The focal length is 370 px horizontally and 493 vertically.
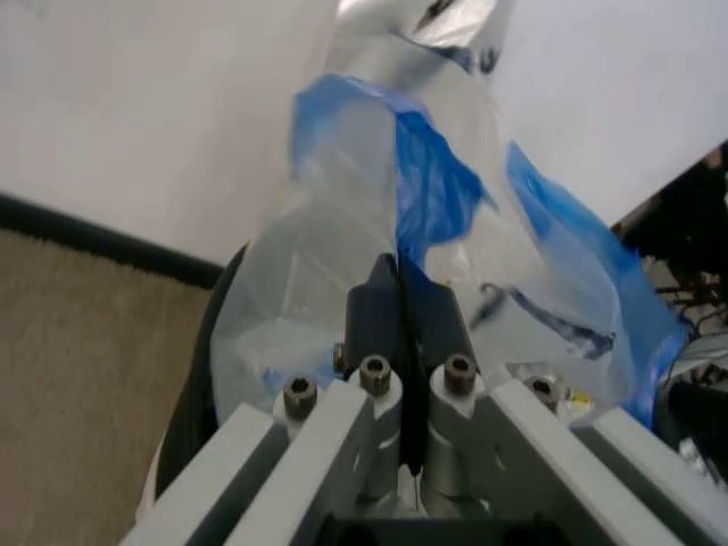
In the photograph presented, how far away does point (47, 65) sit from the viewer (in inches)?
15.27

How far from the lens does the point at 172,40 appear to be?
389 millimetres

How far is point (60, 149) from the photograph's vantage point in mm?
456

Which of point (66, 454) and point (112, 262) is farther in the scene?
point (112, 262)

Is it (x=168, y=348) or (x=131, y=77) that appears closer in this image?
(x=131, y=77)

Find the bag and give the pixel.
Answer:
[455,226]

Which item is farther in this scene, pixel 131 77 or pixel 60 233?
pixel 60 233

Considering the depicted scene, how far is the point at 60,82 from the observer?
40.2 centimetres

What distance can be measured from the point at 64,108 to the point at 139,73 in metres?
0.100

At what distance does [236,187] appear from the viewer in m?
0.531

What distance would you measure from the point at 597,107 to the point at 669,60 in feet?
0.294

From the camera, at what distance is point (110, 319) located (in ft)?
1.770

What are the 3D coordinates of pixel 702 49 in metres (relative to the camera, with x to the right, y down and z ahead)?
(0.458, -0.230, 0.495)

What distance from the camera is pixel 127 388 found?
1.694 ft

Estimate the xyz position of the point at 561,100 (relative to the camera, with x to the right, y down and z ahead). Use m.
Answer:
(0.284, -0.188, 0.521)

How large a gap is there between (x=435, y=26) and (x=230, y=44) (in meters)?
0.222

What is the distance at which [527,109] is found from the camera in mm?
523

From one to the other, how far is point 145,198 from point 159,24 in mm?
212
